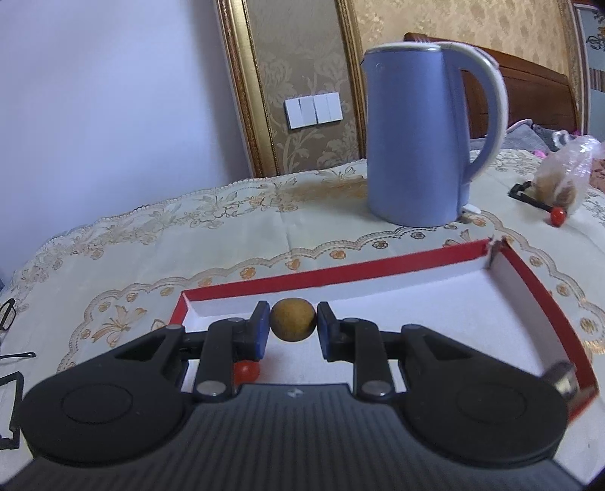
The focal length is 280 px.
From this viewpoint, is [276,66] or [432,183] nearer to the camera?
[432,183]

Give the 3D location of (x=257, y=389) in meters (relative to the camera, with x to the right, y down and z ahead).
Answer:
(-0.009, 0.037, 0.062)

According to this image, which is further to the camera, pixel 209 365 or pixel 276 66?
pixel 276 66

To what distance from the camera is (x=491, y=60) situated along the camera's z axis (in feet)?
0.654

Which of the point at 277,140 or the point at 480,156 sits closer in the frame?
the point at 480,156

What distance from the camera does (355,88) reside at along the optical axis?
2.498 feet

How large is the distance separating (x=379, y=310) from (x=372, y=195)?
0.192m

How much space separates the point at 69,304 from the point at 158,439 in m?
0.405

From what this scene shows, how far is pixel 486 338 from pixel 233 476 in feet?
0.728

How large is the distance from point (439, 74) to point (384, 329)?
274mm

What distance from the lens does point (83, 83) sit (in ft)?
1.895

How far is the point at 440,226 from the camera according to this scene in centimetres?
32.8

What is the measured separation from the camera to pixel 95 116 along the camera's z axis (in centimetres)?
64.2

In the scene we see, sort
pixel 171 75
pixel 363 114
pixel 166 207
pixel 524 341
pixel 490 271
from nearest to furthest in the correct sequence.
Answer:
pixel 524 341
pixel 490 271
pixel 166 207
pixel 171 75
pixel 363 114

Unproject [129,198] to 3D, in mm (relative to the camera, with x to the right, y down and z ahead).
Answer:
(-535, -134, 790)

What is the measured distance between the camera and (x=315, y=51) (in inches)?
27.07

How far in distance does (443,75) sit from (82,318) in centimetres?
52.9

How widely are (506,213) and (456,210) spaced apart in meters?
0.095

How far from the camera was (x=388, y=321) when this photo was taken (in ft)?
0.719

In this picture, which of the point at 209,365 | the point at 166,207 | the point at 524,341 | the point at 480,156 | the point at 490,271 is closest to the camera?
the point at 209,365

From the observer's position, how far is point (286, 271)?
303mm

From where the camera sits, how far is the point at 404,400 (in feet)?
0.178

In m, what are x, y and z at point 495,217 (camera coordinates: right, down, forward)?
(0.278, -0.031, 0.318)
